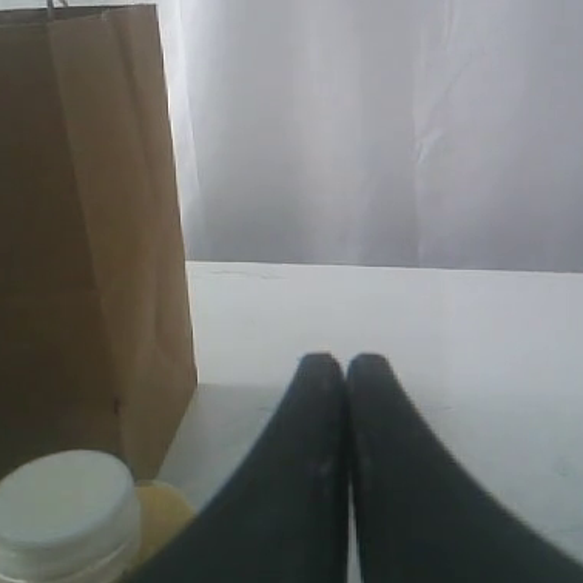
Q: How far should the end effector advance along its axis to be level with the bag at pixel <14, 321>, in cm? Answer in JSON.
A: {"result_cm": 24.3}
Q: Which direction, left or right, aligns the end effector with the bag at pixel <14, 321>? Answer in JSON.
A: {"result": "left"}
